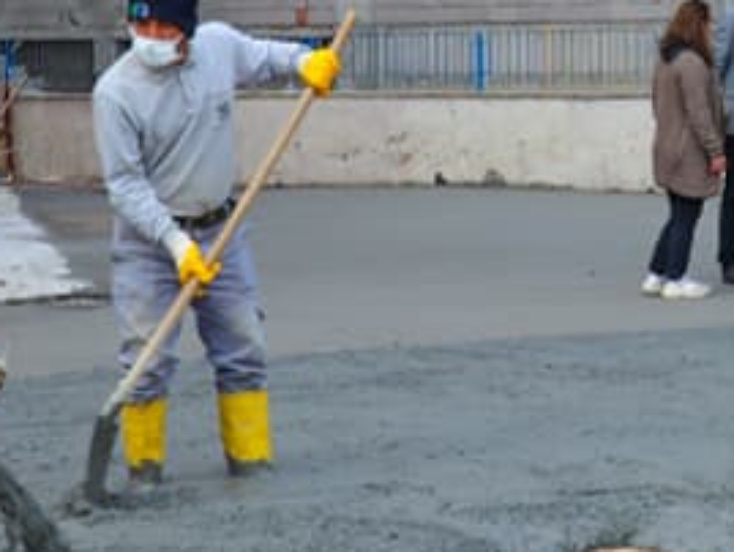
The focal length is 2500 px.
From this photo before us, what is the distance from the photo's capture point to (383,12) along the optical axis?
2879 centimetres

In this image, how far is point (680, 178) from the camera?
47.4ft

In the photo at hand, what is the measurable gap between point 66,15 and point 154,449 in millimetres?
22840

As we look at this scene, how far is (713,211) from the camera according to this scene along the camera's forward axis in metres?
20.9

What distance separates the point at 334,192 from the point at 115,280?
16.8m

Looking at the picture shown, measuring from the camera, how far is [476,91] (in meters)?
26.1

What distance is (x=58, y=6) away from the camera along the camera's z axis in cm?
3117

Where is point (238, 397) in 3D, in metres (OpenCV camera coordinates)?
(-0.45, 0.43, 8.86)

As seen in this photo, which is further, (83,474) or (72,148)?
(72,148)

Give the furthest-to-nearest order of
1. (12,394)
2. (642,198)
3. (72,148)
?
(72,148) > (642,198) > (12,394)

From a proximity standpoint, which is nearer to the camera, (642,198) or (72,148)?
(642,198)

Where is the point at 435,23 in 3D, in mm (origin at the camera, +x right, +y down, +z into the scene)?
(774, -2873, 28362)

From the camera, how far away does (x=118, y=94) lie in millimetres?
8749

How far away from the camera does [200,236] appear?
8.95 meters

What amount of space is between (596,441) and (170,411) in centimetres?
198

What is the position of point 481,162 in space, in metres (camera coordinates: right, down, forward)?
(1.19, -1.18, 25.94)

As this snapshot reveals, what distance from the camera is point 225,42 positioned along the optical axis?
354 inches

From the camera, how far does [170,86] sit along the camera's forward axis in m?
8.79

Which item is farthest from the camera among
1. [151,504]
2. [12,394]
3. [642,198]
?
[642,198]

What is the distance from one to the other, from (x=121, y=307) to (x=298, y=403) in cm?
179

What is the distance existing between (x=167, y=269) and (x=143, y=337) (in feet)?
0.84

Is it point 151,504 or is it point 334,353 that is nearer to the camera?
point 151,504

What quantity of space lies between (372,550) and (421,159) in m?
19.0
